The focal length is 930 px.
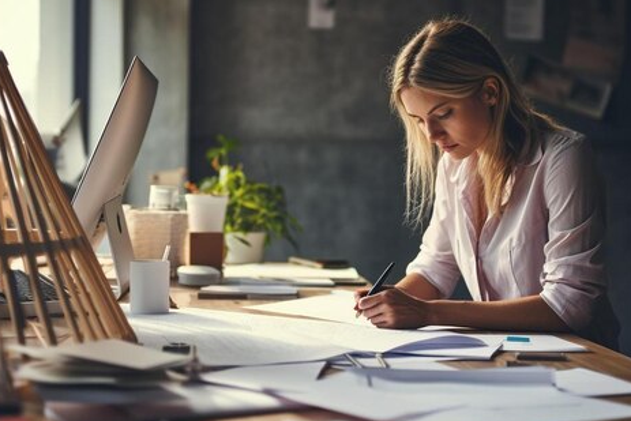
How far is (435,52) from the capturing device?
203cm

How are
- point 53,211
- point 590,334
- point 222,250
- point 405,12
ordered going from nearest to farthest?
point 53,211 → point 590,334 → point 222,250 → point 405,12

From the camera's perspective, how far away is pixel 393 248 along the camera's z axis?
14.5 feet

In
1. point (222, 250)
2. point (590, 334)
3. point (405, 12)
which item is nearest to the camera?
point (590, 334)

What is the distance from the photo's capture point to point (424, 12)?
4.36 metres

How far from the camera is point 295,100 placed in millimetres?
4345

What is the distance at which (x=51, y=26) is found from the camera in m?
3.86

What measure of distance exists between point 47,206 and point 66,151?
266cm

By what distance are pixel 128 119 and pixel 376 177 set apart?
8.66 ft

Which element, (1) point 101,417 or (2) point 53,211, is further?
(2) point 53,211

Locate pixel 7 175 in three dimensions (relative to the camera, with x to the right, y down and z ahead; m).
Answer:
(-0.39, -0.04, 1.17)

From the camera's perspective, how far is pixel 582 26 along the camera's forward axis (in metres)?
4.40

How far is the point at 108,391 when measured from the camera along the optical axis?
1.05 m

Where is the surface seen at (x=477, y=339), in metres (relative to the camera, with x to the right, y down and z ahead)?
(0.27, 0.21, 1.54)

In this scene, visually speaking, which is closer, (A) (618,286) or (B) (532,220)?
(B) (532,220)

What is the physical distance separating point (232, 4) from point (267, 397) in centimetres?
345

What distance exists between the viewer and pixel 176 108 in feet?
13.8

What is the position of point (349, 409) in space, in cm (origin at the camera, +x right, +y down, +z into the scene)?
(4, 22, 103)

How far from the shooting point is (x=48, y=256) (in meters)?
1.20

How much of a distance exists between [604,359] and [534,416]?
0.44m

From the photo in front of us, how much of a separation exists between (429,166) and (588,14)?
2405 millimetres

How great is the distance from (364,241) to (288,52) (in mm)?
959

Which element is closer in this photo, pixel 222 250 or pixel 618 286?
pixel 222 250
